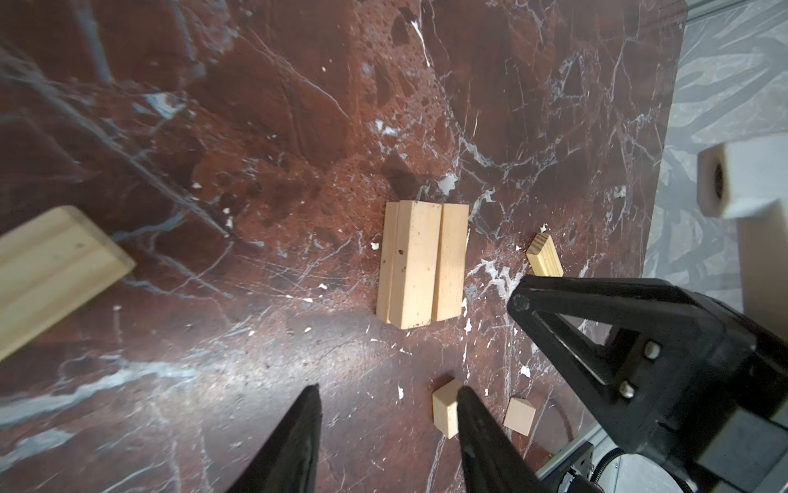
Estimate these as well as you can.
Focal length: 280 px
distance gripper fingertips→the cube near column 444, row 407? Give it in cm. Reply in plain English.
Distance from the fingertips to the cube near column 444, row 407: 15.9 cm.

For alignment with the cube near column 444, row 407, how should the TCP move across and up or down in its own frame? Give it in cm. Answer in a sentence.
It's 4.4 cm to the right and 12.6 cm down.

